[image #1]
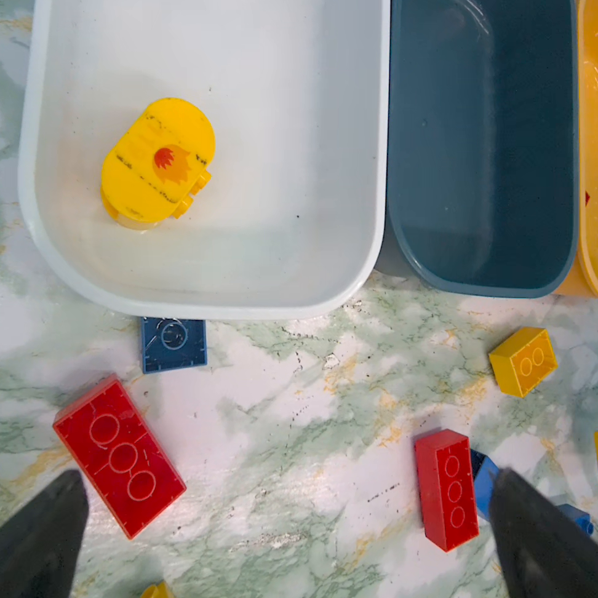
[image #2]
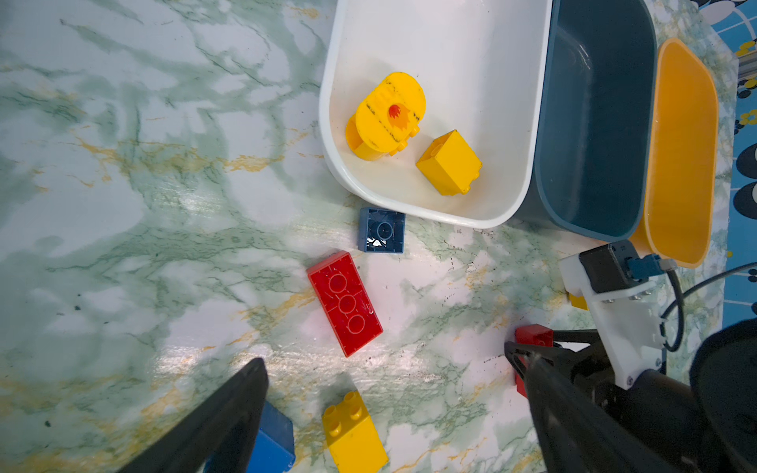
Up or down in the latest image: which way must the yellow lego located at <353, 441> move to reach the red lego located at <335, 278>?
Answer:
up
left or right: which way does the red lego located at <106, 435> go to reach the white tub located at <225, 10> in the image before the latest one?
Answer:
right
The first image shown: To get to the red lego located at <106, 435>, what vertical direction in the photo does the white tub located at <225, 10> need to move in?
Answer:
down
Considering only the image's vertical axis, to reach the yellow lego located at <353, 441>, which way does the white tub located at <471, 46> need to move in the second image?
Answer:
down
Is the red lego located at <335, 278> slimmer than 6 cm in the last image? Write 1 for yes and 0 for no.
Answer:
1
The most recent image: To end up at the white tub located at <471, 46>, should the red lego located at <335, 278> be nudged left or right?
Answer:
right
